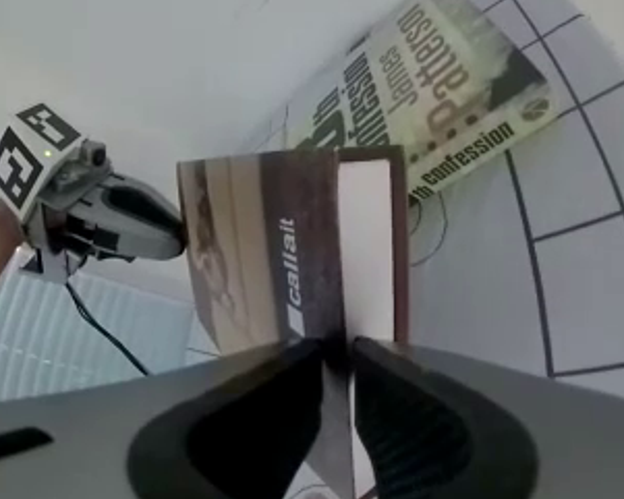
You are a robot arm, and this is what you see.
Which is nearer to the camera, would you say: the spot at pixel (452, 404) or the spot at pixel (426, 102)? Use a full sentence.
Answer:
Checking the spot at pixel (452, 404) against the spot at pixel (426, 102), the one with less depth is the spot at pixel (452, 404).
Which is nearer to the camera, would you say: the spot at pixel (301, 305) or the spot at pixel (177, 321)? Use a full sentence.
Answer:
Checking the spot at pixel (301, 305) against the spot at pixel (177, 321), the one with less depth is the spot at pixel (301, 305).
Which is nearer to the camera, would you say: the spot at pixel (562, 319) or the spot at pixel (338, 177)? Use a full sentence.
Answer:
Checking the spot at pixel (562, 319) against the spot at pixel (338, 177), the one with less depth is the spot at pixel (338, 177).
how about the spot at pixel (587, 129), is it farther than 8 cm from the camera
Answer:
yes
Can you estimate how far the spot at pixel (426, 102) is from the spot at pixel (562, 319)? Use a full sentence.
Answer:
As the crow flies, the spot at pixel (562, 319) to the spot at pixel (426, 102) is 15.6 cm.
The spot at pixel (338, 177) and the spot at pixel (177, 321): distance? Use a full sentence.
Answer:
The spot at pixel (177, 321) lies at a distance from the spot at pixel (338, 177) of about 54.9 cm.
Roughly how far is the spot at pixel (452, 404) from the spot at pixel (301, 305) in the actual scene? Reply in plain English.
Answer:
Straight-line distance, the spot at pixel (452, 404) to the spot at pixel (301, 305): 7.8 cm.
